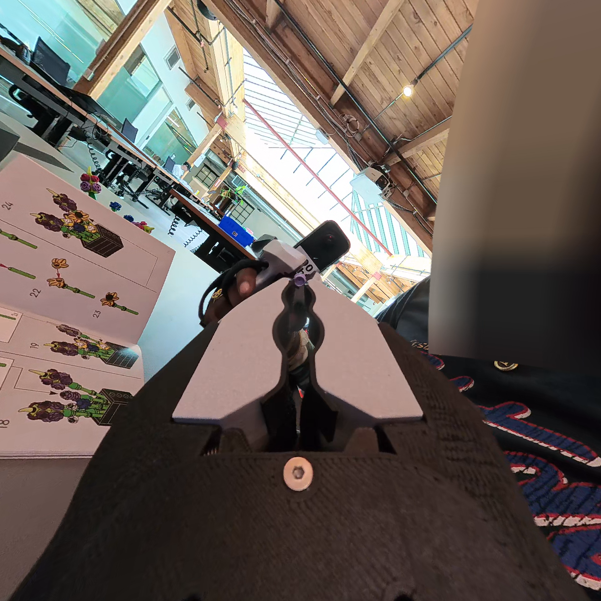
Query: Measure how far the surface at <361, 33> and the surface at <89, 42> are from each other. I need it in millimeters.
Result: 3903 millimeters
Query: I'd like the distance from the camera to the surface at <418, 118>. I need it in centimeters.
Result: 325.3 centimeters
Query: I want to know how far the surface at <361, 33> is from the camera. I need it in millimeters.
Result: 2842 millimeters
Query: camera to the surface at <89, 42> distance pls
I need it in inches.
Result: 144.2 inches
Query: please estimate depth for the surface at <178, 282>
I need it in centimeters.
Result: 43.1 centimeters
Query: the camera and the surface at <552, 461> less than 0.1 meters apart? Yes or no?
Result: no
